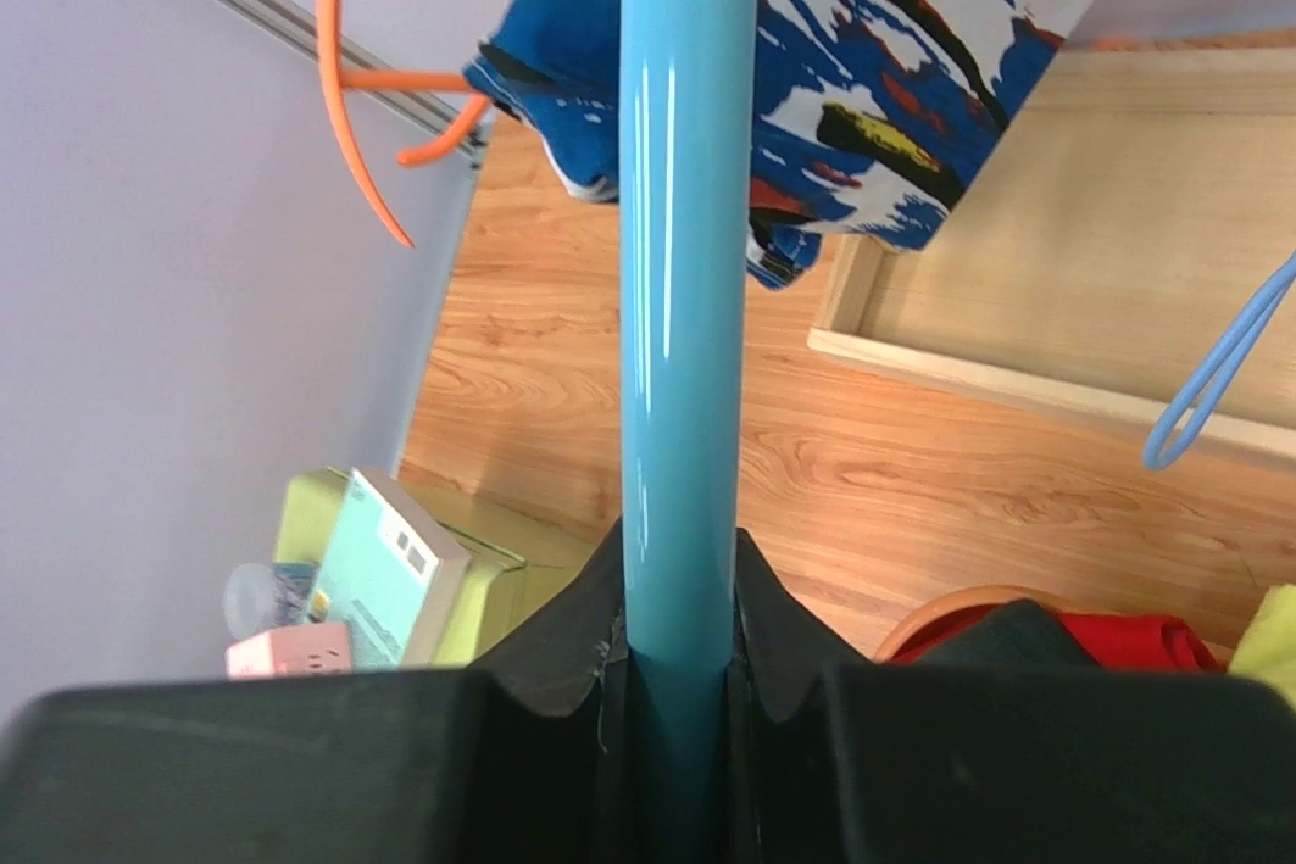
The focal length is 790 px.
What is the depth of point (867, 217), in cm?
41.3
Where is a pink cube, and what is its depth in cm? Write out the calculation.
Pixel: (305, 650)
Edges: (227, 656), (349, 646)
Span in the image = √((349 − 227)² + (656 − 646)²) = 122 px
Physical span ≈ 8.3 cm
Distance = focal length × physical span / span in the image = 790 × 8.3 / 122 = 53.7 cm
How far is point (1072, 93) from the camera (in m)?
0.561
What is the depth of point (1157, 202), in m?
0.525
